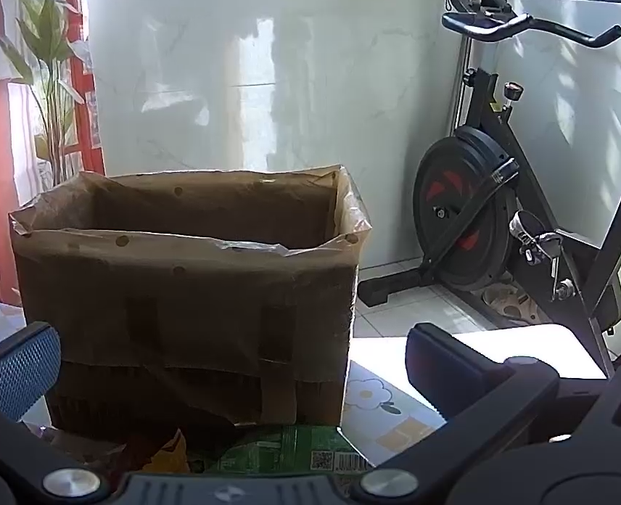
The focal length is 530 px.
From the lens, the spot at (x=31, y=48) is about 0.94 metres away.
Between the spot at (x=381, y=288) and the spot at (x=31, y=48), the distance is 1.27 metres.
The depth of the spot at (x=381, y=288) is 1.77 metres.
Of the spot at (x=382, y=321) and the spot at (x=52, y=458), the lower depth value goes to the spot at (x=52, y=458).
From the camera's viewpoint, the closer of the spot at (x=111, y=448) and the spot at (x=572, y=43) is the spot at (x=111, y=448).
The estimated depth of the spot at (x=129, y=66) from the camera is 1.36 metres.
